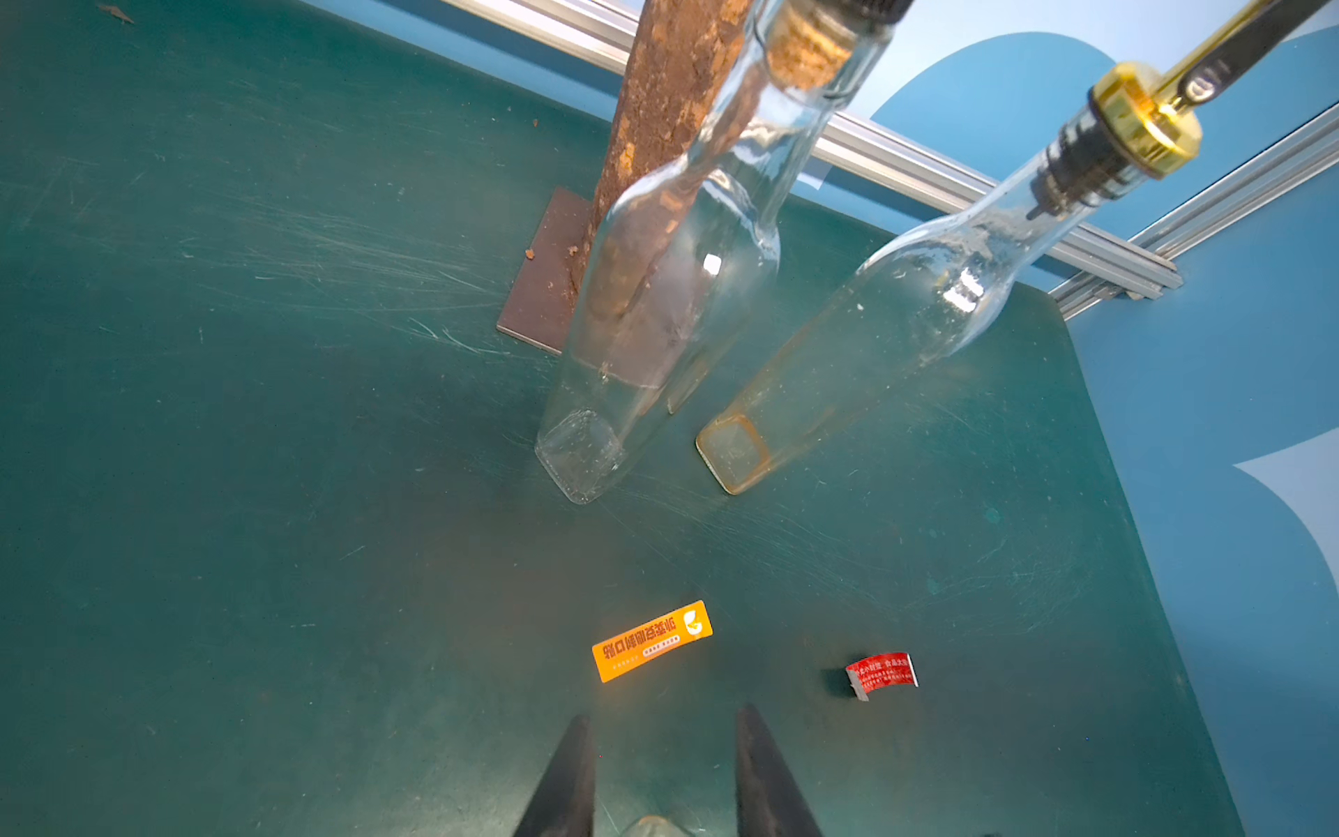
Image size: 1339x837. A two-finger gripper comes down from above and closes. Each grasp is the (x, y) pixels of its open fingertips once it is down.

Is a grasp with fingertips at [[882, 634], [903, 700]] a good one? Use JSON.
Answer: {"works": true}

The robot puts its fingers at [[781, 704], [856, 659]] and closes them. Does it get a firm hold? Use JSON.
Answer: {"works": false, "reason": "finger_hits_object"}

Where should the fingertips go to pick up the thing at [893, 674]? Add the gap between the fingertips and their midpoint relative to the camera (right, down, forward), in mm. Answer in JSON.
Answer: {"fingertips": [[842, 701], [903, 649]], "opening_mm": 69, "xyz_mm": [153, 147, 336]}

